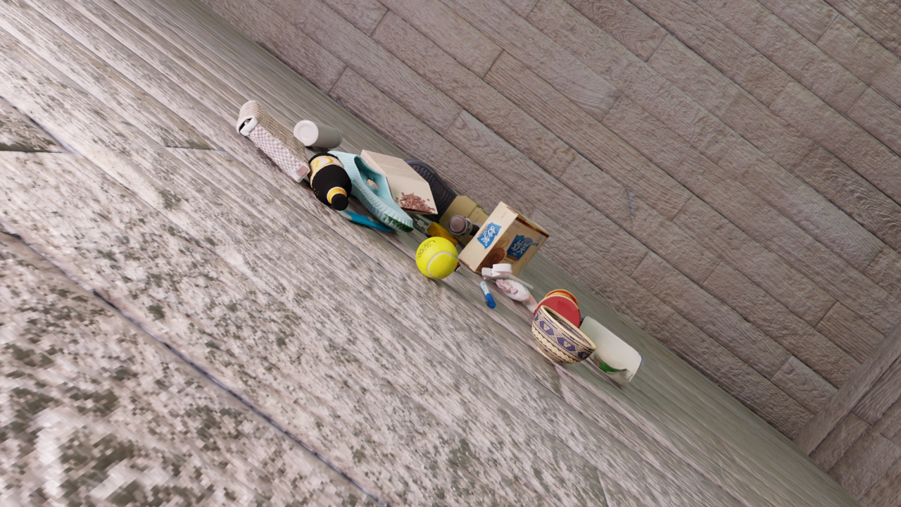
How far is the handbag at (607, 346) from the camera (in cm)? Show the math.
Endpoints: (579, 327), (637, 371)
True span ≈ 14.5 cm
Span in the image = sqrt((637 - 579)^2 + (371 - 327)^2) = 73 px
Focal length ≈ 650 px
Distance from the camera = focal length * true span / span in the image = 650 * 14.5 / 73 = 129.1 cm
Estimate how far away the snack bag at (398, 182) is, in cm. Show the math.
Endpoints: (361, 150), (437, 213)
True span ≈ 19.6 cm
Span in the image = sqrt((437 - 361)^2 + (213 - 150)^2) = 99 px
Distance from the camera = focal length * true span / span in the image = 650 * 19.6 / 99 = 128.7 cm
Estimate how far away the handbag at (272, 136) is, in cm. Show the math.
Endpoints: (239, 110), (309, 172)
True span ≈ 14.8 cm
Span in the image = sqrt((309 - 239)^2 + (172 - 110)^2) = 94 px
Distance from the camera = focal length * true span / span in the image = 650 * 14.8 / 94 = 102.3 cm
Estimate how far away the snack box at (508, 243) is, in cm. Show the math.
Endpoints: (518, 212), (473, 272)
True span ≈ 16.6 cm
Span in the image = sqrt((518 - 473)^2 + (272 - 212)^2) = 75 px
Distance from the camera = focal length * true span / span in the image = 650 * 16.6 / 75 = 143.9 cm
